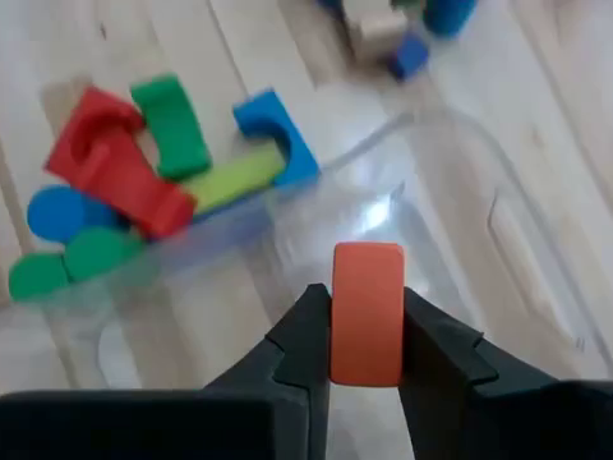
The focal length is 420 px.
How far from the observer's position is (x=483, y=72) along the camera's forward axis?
28.5 cm

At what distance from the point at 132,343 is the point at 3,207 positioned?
0.417 feet

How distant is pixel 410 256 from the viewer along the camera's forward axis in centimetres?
27.2

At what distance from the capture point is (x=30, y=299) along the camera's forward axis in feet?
0.70

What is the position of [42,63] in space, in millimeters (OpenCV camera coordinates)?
(-183, -116, 292)

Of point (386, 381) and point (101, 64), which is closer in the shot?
point (386, 381)

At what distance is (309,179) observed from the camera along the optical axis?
0.838ft

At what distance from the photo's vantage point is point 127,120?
0.27 m

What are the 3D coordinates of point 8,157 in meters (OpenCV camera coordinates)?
(-0.202, -0.049, 0.286)

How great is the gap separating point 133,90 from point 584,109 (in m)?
0.30

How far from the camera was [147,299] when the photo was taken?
273 millimetres

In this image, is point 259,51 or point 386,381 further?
point 259,51

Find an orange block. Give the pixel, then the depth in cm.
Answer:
[367, 314], 8.9 cm

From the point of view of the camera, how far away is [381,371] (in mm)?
87

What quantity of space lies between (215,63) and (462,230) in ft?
0.68

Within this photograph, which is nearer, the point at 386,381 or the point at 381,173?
the point at 386,381

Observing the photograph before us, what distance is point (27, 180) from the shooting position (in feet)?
0.93

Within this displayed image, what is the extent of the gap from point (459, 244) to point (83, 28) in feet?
0.99
